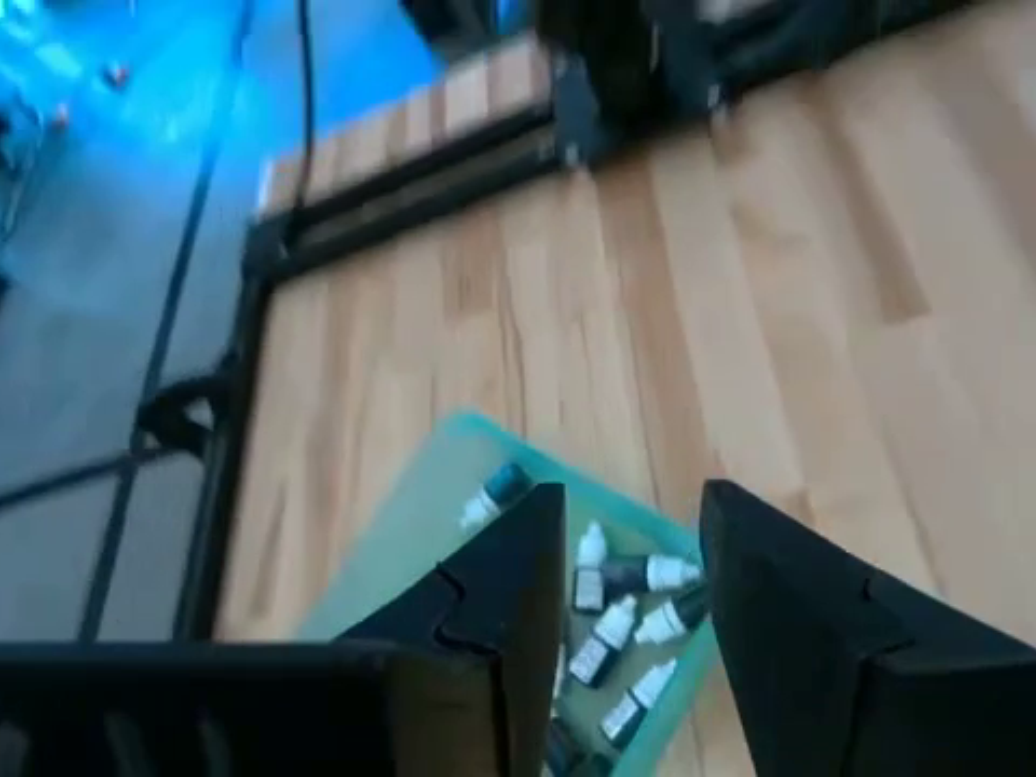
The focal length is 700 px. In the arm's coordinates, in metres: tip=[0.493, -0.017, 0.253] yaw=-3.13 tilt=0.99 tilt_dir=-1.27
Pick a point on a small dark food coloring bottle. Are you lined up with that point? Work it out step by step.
Small dark food coloring bottle: at (620, 724)
Where the gripper would land, going straight down: (834, 734)
Error right in the image ≈ -0.095 m
Error up in the image ≈ 0.007 m
Image right, in the arm's axes = (cos(yaw), sin(yaw)) = (cos(-3.13), sin(-3.13)) = (-1.000, -0.012)
Image up, in the arm's axes = (-sin(yaw), cos(yaw)) = (0.012, -1.000)
Move = error right × image right + error up × image up = -0.095 × (-1.000, -0.012) + 0.007 × (0.012, -1.000) = (0.095, -0.006) m
New position = tip + move = (0.493, -0.017) + (0.095, -0.006) = (0.588, -0.023) m
Length of the move = √(0.095² + (-0.006)²) = 0.095 m
Lined up (within 0.02 m)? 0.095 ≥ 0.02, so no
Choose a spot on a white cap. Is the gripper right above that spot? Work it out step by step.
White cap: at (592, 557)
Where the gripper would land, going straight down: (834, 734)
Error right in the image ≈ -0.106 m
Error up in the image ≈ 0.090 m
Image right, in the arm's axes = (cos(yaw), sin(yaw)) = (cos(-3.13), sin(-3.13)) = (-1.000, -0.012)
Image up, in the arm's axes = (-sin(yaw), cos(yaw)) = (0.012, -1.000)
Move = error right × image right + error up × image up = -0.106 × (-1.000, -0.012) + 0.090 × (0.012, -1.000) = (0.107, -0.089) m
New position = tip + move = (0.493, -0.017) + (0.107, -0.089) = (0.600, -0.106) m
Length of the move = √(0.107² + (-0.089)²) = 0.139 m
Lined up (within 0.02 m)? 0.139 ≥ 0.02, so no
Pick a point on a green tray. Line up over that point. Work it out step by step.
Green tray: at (413, 536)
Where the gripper would land, going straight down: (834, 734)
Error right in the image ≈ -0.206 m
Error up in the image ≈ 0.109 m
Image right, in the arm's axes = (cos(yaw), sin(yaw)) = (cos(-3.13), sin(-3.13)) = (-1.000, -0.012)
Image up, in the arm's axes = (-sin(yaw), cos(yaw)) = (0.012, -1.000)
Move = error right × image right + error up × image up = -0.206 × (-1.000, -0.012) + 0.109 × (0.012, -1.000) = (0.207, -0.107) m
New position = tip + move = (0.493, -0.017) + (0.207, -0.107) = (0.700, -0.124) m
Length of the move = √(0.207² + (-0.107)²) = 0.233 m
Lined up to begin with (within 0.02 m)? 0.233 ≥ 0.02, so no
